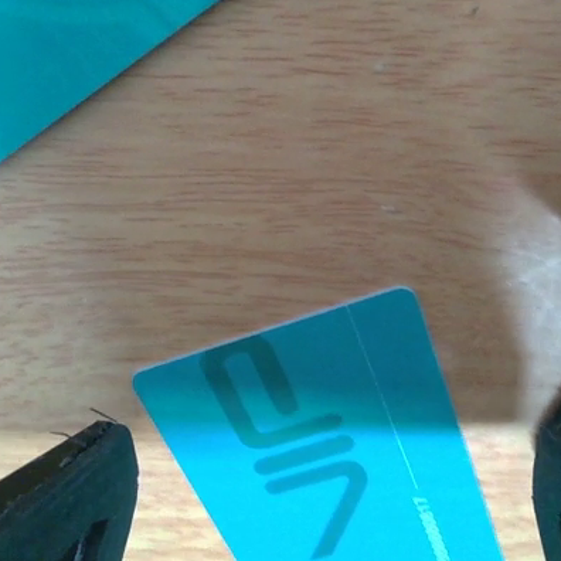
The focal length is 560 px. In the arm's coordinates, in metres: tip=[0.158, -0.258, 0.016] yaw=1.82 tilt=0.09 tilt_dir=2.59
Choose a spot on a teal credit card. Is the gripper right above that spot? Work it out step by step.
Teal credit card: at (312, 434)
Going straight down, the gripper lands at: (331, 419)
Offset right in the picture ≈ -0.003 m
Offset up in the picture ≈ -0.003 m
Picture right, in the arm's axes = (cos(yaw), sin(yaw)) = (cos(1.82), sin(1.82)) = (-0.247, 0.969)
Picture up, in the arm's axes = (-sin(yaw), cos(yaw)) = (-0.969, -0.247)
Move = offset right × picture right + offset up × picture up = -0.003 × (-0.247, 0.969) + (-0.003) × (-0.969, -0.247) = (0.004, -0.002) m
New position = tip + move = (0.158, -0.258) + (0.004, -0.002) = (0.162, -0.260) m
Distance to move = √(0.004² + (-0.002)²) = 0.004 m
Lined up (within 0.02 m)? 0.004 < 0.02, so yes
